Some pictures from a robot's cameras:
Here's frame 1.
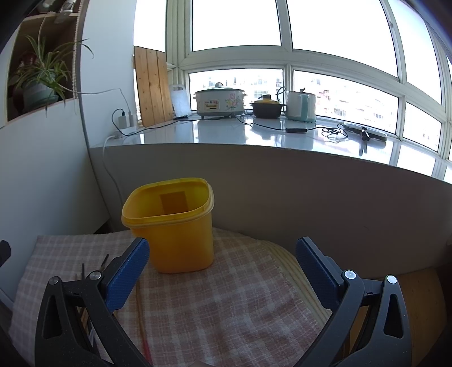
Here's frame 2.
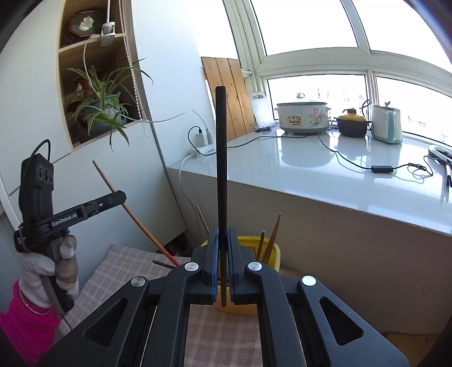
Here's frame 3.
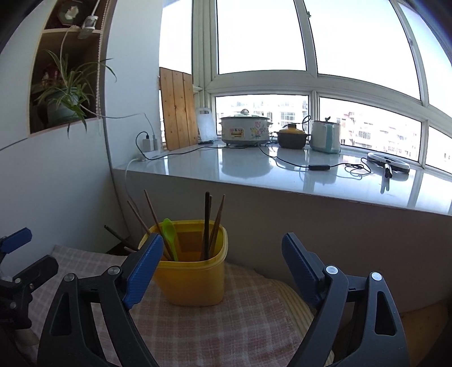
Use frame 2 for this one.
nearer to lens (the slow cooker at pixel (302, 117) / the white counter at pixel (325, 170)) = white counter
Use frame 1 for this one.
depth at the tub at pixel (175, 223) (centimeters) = 21
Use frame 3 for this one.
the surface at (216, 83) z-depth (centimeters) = 100
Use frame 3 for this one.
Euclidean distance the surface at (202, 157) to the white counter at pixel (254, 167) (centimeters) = 24
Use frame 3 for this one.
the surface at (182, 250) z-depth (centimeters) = 34
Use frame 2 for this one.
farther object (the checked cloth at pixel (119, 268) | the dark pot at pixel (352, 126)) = dark pot
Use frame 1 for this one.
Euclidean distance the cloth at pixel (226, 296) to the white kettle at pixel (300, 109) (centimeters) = 79
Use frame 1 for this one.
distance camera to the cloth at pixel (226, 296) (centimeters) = 24
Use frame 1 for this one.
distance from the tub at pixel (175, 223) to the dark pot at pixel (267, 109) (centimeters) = 76
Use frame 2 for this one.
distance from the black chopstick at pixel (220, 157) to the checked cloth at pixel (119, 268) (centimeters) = 56
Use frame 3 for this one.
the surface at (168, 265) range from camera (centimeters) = 22
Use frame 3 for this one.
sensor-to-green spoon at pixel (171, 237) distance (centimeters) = 31
